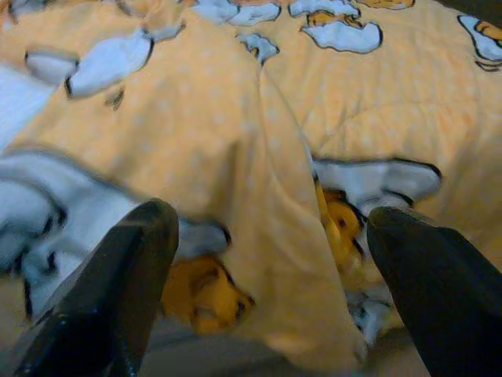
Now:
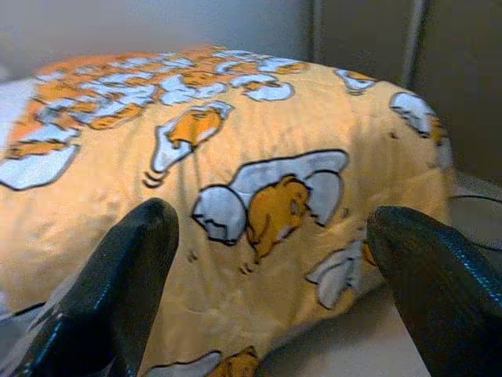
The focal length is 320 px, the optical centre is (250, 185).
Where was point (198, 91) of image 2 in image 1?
[240, 11]
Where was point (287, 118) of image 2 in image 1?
[358, 90]
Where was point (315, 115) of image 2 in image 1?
[407, 94]
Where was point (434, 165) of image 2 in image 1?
out of view
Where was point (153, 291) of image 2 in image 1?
on the gripper
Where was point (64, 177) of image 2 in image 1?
out of view
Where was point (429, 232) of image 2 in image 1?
on the gripper
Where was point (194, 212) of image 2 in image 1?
hidden
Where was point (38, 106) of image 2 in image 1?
out of view
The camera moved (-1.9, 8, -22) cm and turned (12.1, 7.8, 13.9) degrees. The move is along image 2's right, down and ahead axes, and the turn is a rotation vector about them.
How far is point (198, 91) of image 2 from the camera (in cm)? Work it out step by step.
In image 1: (240, 11)
Lens distortion: small
Without the rotation = (240, 11) rotated by (-12.1, -7.8, -13.9) degrees = (168, 99)
Disparity in x = 168 - 198 = -30 px
Pixels from centre = 168 - 250 = -82 px
Depth = (focal length · move right - pixels from centre · move ahead) / disparity = (320 · (-1.9) - (-82) · (-22)) / (-30) = (-608 - 1804) / (-30) = -2412 / (-30) = 80.4 cm
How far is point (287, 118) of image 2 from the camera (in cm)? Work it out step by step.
In image 1: (358, 90)
Lens distortion: small
Without the rotation = (358, 90) rotated by (-12.1, -7.8, -13.9) degrees = (292, 145)
Disparity in y = 145 - 118 = 27 px
Pixels from centre = 145 - 185 = -40 px
Depth = (focal length · move down - pixels from centre · move ahead) / disparity = (320 · 8 - (-40) · (-22)) / 27 = (2560 - 880) / 27 = 1680 / 27 = 62.2 cm
